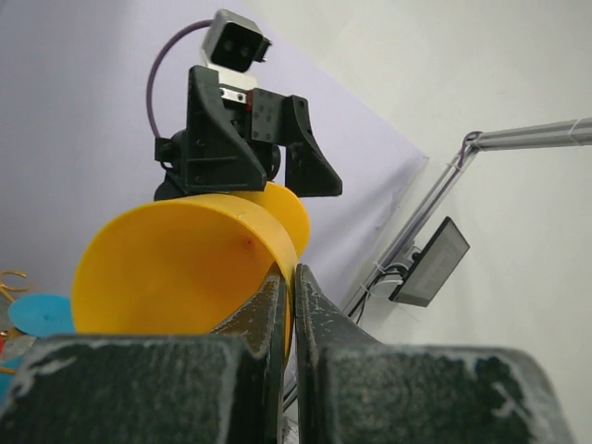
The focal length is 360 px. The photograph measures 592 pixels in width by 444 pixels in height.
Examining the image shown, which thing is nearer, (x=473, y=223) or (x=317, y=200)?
(x=317, y=200)

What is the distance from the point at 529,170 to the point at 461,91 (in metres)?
0.303

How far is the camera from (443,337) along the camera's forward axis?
42.21 inches

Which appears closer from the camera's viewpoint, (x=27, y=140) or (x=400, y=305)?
(x=27, y=140)

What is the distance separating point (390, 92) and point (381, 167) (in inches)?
7.75

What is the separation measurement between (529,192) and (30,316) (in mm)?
1160

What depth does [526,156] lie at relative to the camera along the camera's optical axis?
1.002 metres

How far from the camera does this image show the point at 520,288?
107.3 cm

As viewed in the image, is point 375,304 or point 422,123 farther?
point 375,304

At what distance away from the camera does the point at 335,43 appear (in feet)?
2.945

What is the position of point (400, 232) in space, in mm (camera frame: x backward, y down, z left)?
(-881, 20, -258)

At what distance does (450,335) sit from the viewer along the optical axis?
107.5 cm

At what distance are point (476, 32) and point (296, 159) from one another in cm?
87.4

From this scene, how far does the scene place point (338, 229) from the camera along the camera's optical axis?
950mm

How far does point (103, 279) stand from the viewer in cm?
14.6

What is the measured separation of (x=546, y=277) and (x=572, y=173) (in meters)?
0.314

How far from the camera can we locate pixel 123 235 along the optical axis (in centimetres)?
14.9

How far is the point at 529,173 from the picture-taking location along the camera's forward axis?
1011 millimetres

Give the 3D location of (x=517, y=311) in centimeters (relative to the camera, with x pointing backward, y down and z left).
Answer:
(-108.6, 26.3, -67.4)

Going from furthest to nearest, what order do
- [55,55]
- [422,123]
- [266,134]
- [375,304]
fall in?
[375,304], [422,123], [55,55], [266,134]

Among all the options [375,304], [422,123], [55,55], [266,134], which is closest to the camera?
[266,134]

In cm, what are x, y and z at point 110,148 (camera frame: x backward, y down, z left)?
(-83.6, -17.7, 42.9)

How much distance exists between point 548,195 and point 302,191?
39.51 inches
